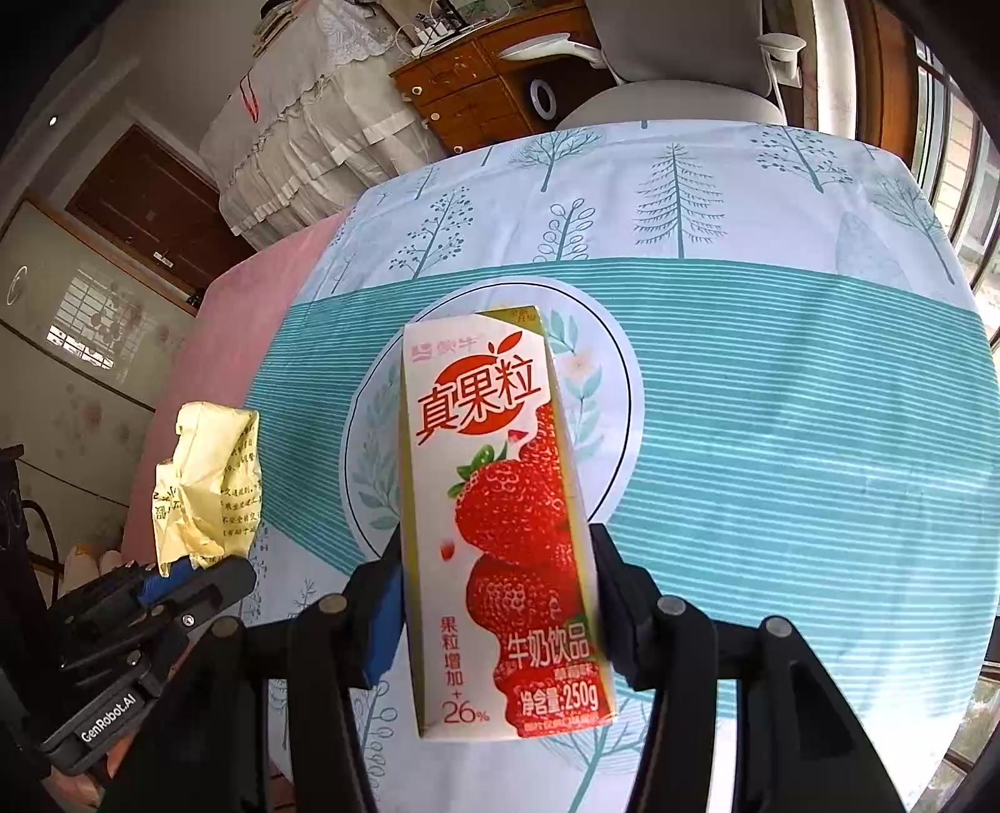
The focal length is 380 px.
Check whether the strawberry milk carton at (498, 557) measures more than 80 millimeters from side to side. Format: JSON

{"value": false}

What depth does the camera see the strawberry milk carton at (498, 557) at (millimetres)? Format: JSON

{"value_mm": 95}

